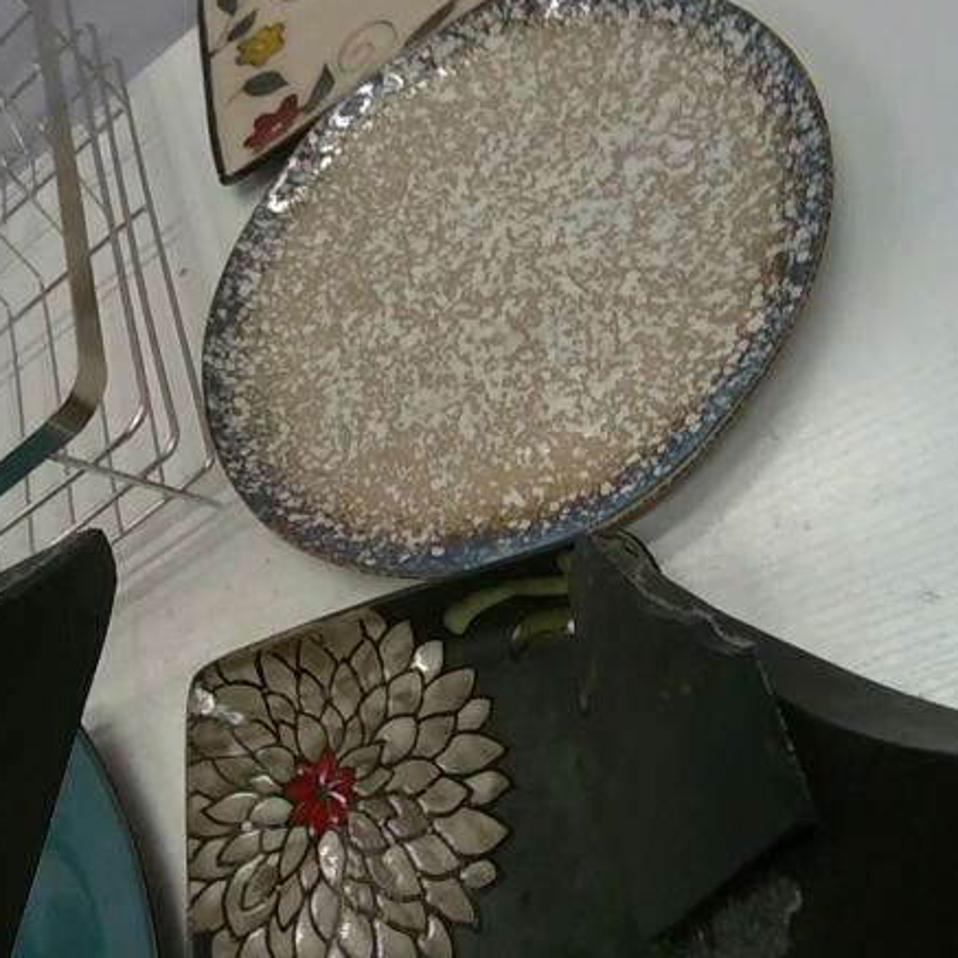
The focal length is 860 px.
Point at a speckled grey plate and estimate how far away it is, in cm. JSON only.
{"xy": [522, 272], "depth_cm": 34.7}
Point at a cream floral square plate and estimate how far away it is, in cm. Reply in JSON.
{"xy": [310, 5], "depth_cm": 51.0}
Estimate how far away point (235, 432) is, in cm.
39.3
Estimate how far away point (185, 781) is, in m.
0.324
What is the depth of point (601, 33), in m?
0.368
